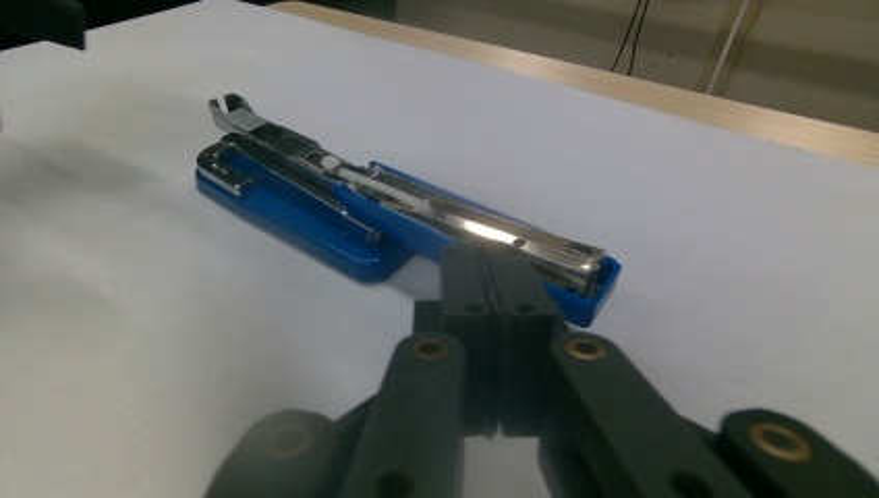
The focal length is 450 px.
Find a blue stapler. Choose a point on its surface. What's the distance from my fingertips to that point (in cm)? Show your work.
Where the fingertips would meet: at (474, 274), depth: about 11.2 cm
Blue stapler: at (361, 214), depth: about 18.5 cm
Forward = object depth - fingertip depth = 18.5 - 11.2 = 7.3 cm
Right of the fingertips: about -4.0 cm
Down from the fingertips: about -2.0 cm
Straight-line distance = sqrt(forward^2 + right^2 + down^2) = sqrt(7.3^2 + (-4.0)^2 + (-2.0)^2) = 8.6 cm
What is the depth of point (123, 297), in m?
0.18
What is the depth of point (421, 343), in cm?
6.9
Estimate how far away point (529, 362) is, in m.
0.07
